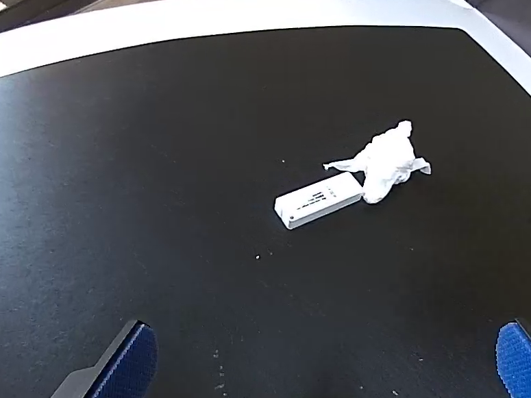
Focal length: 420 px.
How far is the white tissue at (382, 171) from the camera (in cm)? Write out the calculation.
Actual size ≈ 3.3 cm
Edges: (367, 145), (391, 187)
Apparent size = sqrt((391 - 367)^2 + (187 - 145)^2) = 48 px
Distance from the camera = focal length * actual size / apparent size = 420 * 3.3 / 48 = 28.9 cm
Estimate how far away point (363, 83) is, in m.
0.369
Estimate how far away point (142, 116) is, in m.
0.294
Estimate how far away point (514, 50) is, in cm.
50.4
